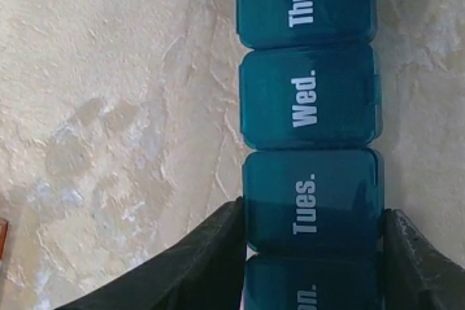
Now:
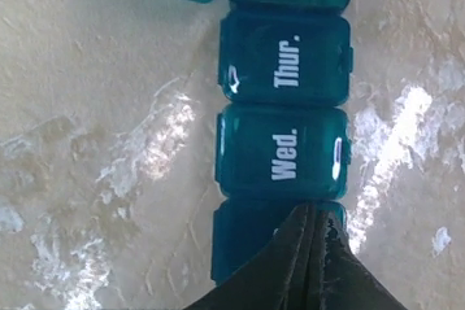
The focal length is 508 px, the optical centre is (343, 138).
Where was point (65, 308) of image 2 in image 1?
[128, 268]
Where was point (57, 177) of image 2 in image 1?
[99, 153]
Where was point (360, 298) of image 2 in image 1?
on the gripper
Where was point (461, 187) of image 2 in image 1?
out of view
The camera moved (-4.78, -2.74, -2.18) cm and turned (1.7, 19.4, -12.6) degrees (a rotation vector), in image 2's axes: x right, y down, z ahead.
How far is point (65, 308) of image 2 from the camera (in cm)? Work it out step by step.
Match in image 1: (128, 268)
Lens distortion: small
Without the rotation = (128, 268) rotated by (-1.7, -19.4, 12.6) degrees = (-157, 234)
Disparity in x = -157 - 65 = -222 px
Pixels from centre = -157 - 343 = -500 px
Depth = (focal length * move right - pixels from centre * move ahead) / disparity = (508 * (-4.78) - (-500) * (-2.18)) / (-222) = (-2428.24 - 1090) / (-222) = -3518.24 / (-222) = 15.8 cm
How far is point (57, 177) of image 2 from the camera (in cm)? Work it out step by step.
Match in image 1: (99, 153)
Lens distortion: small
Without the rotation = (99, 153) rotated by (-1.7, -19.4, 12.6) degrees = (-162, 83)
Disparity in x = -162 - 57 = -219 px
Pixels from centre = -162 - 343 = -505 px
Depth = (focal length * move right - pixels from centre * move ahead) / disparity = (508 * (-4.78) - (-505) * (-2.18)) / (-219) = (-2428.24 - 1100.9) / (-219) = -3529.14 / (-219) = 16.1 cm
